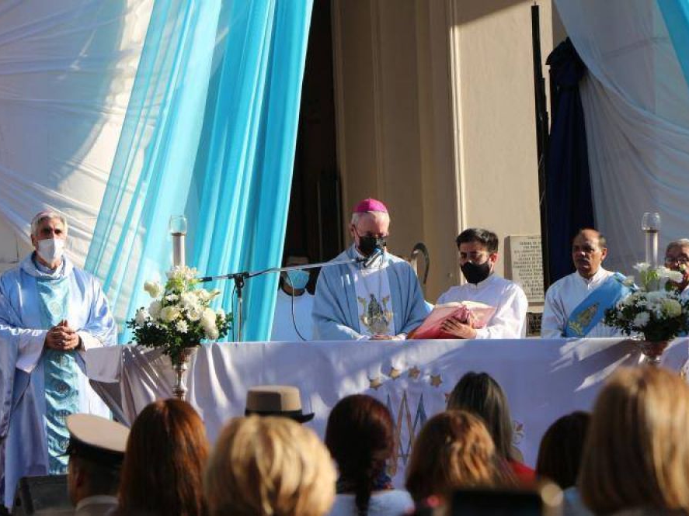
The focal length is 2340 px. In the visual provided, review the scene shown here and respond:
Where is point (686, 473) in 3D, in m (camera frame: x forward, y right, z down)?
(4.52, 0.66, 0.42)

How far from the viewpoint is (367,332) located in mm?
13334

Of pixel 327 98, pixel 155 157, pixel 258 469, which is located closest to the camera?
pixel 258 469

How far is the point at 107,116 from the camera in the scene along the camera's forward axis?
51.5ft

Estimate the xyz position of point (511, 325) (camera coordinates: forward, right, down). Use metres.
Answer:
(13.18, 0.94, 0.38)

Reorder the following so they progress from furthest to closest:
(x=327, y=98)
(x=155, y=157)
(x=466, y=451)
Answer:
(x=327, y=98), (x=155, y=157), (x=466, y=451)

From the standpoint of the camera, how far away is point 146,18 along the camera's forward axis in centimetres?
1546

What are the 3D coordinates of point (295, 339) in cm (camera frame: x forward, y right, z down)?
(1824, -38, 64)

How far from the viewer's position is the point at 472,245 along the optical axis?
13411 mm

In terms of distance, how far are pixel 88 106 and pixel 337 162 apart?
8967 millimetres

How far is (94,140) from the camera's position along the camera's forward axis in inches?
617

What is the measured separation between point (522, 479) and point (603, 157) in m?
12.1

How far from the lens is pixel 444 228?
2056cm

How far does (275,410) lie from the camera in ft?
25.7

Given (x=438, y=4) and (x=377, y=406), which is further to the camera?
(x=438, y=4)

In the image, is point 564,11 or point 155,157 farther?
point 564,11

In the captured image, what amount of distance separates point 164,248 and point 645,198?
5719 mm

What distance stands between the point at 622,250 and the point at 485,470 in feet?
40.7

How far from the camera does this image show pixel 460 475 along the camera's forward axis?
18.3 feet

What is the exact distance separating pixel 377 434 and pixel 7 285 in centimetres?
763

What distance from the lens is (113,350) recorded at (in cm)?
1177

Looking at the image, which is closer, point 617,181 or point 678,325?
point 678,325

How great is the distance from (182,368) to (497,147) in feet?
29.7
